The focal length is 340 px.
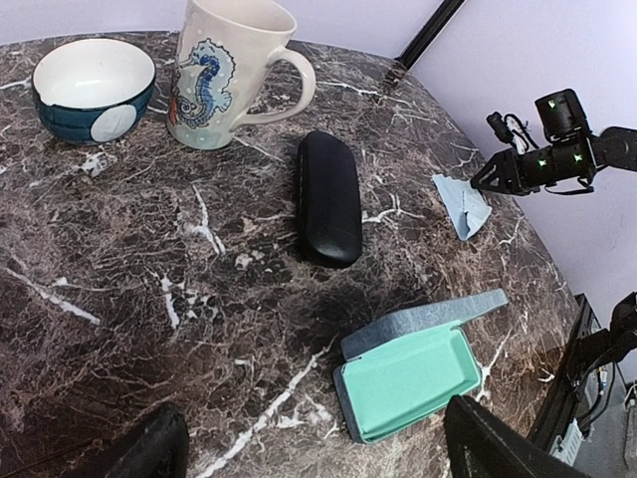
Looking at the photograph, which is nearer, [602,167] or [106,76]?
[106,76]

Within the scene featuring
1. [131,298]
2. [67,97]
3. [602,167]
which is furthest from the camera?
[602,167]

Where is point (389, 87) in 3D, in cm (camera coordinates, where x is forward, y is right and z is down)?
(61.2, 15.6, -30.0)

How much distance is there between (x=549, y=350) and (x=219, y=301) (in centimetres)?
48.8

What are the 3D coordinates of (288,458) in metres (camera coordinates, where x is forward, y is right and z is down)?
(0.206, -0.015, 0.152)

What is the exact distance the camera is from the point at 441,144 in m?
0.574

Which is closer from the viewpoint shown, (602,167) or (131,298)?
(131,298)

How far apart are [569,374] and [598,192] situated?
39.2 centimetres

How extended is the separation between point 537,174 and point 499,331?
0.790 ft

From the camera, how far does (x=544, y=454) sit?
0.054 m

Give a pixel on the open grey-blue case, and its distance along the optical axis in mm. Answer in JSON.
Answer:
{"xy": [408, 383], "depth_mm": 280}

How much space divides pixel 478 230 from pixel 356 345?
1.136ft

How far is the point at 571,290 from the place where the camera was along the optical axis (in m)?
0.623

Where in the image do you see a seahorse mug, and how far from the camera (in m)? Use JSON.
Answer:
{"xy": [231, 70], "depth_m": 0.237}

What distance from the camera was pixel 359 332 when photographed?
0.225 meters

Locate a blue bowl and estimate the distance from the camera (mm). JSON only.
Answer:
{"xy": [93, 88], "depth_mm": 254}

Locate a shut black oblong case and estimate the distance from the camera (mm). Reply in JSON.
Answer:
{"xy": [329, 197], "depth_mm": 308}

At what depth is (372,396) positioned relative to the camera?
257mm

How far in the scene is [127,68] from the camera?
0.852 ft

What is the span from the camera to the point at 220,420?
0.659 feet

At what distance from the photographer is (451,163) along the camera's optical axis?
1.809ft
